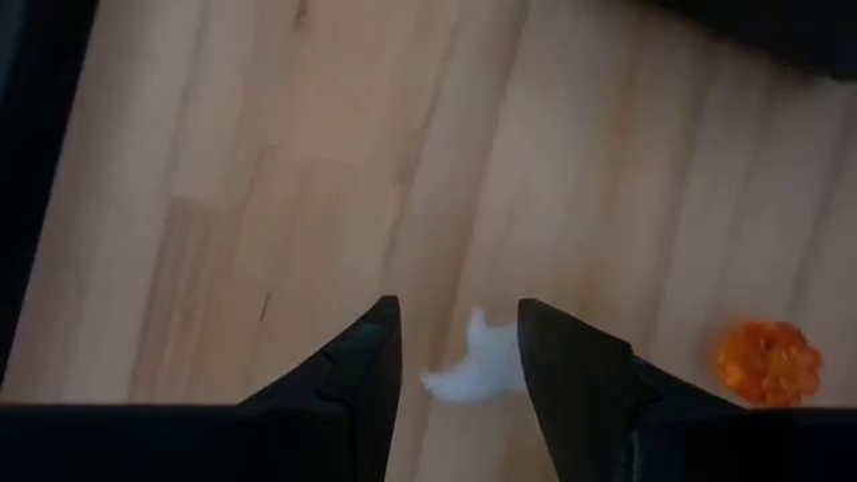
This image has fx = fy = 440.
The alignment correction needed for the white trinket at pixel (472, 372) in the tool frame is 0 centimeters to the right and 2 centimeters down.
